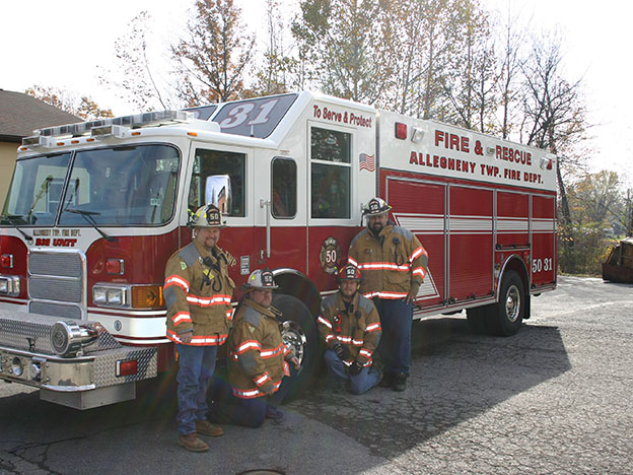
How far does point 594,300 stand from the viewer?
14950 millimetres

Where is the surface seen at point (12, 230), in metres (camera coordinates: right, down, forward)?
(-2.72, -0.06, 5.46)

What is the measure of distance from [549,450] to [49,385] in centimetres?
367

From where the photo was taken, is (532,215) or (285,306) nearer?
(285,306)

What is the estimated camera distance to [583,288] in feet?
60.0

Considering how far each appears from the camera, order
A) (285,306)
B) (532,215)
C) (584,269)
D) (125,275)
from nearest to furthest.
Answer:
(125,275) < (285,306) < (532,215) < (584,269)

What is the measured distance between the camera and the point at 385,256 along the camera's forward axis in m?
6.44

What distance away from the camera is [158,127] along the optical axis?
488 cm

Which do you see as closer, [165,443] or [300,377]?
[165,443]

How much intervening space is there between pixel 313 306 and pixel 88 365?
7.89ft

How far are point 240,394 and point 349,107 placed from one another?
3208 mm

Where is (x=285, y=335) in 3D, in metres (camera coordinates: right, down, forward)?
(-0.28, 0.90, 5.61)

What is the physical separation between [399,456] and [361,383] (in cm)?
163

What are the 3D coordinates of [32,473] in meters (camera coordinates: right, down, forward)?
(-1.85, 1.54, 3.98)

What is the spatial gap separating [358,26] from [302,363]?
19.4m

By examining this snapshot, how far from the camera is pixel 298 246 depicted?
5.86 m

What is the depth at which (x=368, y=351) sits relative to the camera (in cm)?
613

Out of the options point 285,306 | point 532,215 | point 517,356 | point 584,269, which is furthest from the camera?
point 584,269

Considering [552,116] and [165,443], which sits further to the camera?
[552,116]

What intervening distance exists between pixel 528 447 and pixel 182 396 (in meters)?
2.66

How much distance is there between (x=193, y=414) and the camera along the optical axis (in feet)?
14.8

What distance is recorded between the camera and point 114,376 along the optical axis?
4.32 m

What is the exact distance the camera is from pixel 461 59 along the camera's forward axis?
87.6 feet
